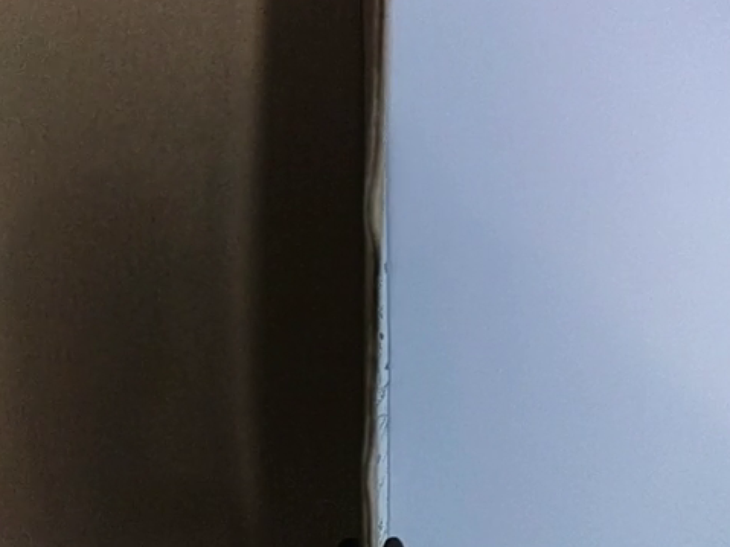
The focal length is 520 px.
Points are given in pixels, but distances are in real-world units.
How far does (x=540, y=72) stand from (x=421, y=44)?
13.6cm

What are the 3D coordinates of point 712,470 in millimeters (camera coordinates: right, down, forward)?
(365, 202, 433)

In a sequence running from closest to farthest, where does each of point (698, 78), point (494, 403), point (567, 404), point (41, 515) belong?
point (41, 515), point (698, 78), point (567, 404), point (494, 403)

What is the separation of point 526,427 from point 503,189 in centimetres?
25.2

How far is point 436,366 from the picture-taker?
0.564 meters

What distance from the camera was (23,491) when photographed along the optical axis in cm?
11.8

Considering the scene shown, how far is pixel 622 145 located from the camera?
0.456 m

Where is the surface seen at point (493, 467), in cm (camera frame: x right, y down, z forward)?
(14.4, 21.6, 54.2)

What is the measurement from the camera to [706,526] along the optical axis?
1.427 ft

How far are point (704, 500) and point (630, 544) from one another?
0.098m

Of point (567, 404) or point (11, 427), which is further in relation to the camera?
point (567, 404)

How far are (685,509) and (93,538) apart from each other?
0.563 meters

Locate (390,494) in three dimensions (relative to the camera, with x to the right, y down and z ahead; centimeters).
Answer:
(3.2, 27.3, 60.4)

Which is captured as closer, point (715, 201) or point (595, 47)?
point (715, 201)

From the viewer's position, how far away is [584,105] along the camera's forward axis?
0.469 m

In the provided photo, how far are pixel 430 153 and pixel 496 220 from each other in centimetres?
10.1

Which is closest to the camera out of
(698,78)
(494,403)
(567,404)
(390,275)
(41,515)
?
(41,515)

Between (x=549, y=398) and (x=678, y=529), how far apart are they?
22.1 centimetres

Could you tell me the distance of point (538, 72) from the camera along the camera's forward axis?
48.5 cm

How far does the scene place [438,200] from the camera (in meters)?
0.546

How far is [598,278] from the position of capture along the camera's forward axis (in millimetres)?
479

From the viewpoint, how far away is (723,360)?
1.397ft

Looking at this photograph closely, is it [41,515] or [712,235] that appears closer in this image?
[41,515]
